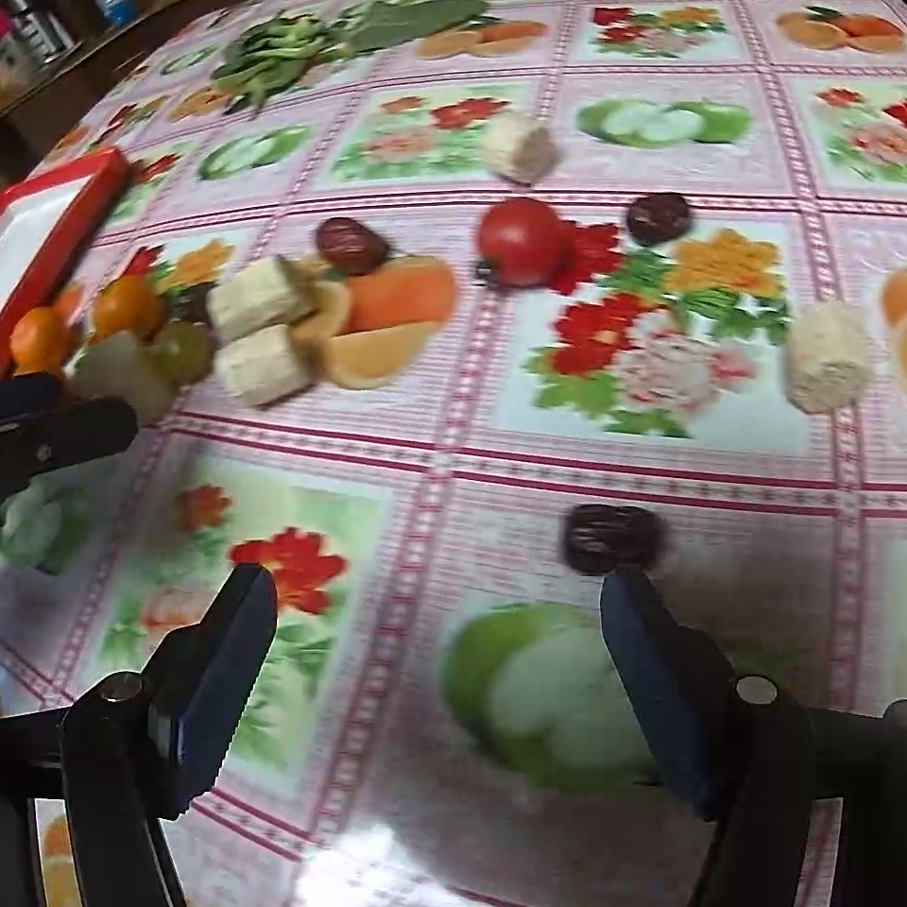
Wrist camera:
Question: From the camera's view, does putting your hand on the left side of the tangerine @ [129, 303] and pushing move the tangerine @ [129, 303] toward the dark red tomato @ [522, 235]?
[A] yes
[B] no
Answer: [A] yes

Question: Which of the dark red tomato @ [522, 235] or the wrinkled date @ [602, 534] leaves more empty space between itself and the top of the image?
[A] the dark red tomato
[B] the wrinkled date
Answer: [B] the wrinkled date

Question: Is the x-value of the tangerine @ [129, 303] larger than that of the dark red tomato @ [522, 235] in the image?
[A] no
[B] yes
Answer: [A] no

